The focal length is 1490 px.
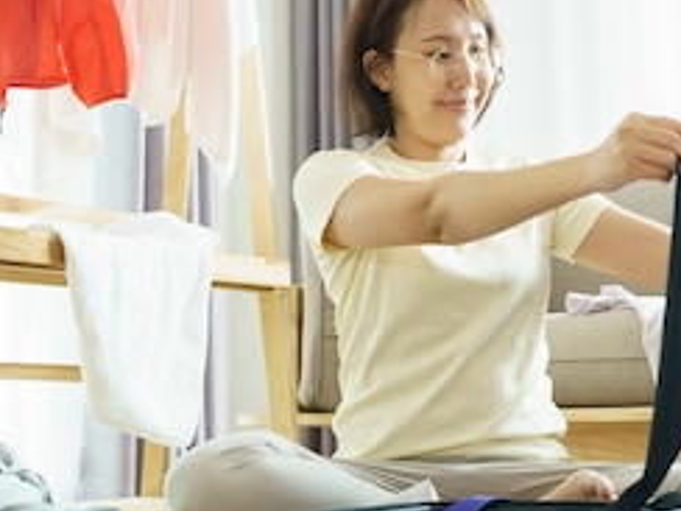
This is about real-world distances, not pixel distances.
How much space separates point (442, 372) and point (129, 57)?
805 mm

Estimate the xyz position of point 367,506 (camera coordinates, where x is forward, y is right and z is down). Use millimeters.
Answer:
(1636, 29, 275)

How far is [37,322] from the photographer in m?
3.44

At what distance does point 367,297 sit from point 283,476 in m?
0.27

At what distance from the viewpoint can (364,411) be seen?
6.17 feet

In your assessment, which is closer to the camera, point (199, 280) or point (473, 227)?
point (473, 227)

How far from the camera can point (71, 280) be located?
2.18 meters

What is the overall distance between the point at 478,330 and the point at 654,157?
0.48 metres

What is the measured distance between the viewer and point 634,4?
3746 millimetres

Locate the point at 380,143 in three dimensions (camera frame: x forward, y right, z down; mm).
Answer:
(2051, 56, -153)

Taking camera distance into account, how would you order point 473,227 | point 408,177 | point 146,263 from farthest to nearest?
1. point 146,263
2. point 408,177
3. point 473,227

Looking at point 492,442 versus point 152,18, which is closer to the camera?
point 492,442

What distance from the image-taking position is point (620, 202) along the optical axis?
3.36 meters

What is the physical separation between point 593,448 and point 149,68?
3.54 feet

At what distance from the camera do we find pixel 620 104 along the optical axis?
3.75 metres

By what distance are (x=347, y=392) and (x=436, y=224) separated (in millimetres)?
349

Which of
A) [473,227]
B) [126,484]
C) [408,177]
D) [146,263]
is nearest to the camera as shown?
[473,227]

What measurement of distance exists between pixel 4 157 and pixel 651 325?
1.52 m

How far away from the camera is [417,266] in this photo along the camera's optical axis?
184cm

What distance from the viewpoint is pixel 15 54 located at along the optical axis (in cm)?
231

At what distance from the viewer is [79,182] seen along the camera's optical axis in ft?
11.9

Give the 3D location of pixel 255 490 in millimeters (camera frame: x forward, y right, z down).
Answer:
(1744, -99, 273)

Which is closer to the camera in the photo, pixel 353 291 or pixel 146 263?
pixel 353 291
